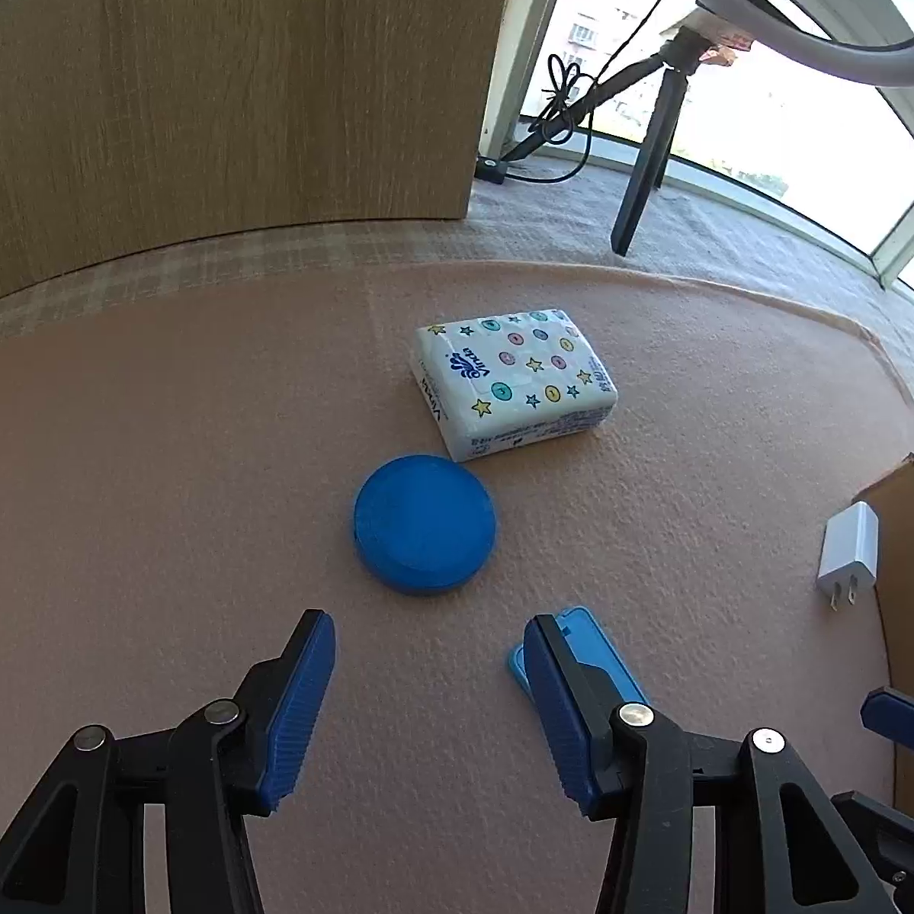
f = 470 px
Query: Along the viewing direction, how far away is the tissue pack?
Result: About 17.3 cm.
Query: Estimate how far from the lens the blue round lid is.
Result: About 15.9 cm.
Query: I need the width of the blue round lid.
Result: About 5.0 cm.
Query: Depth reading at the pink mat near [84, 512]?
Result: About 15.2 cm.
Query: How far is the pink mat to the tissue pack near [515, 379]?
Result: About 18.0 cm.
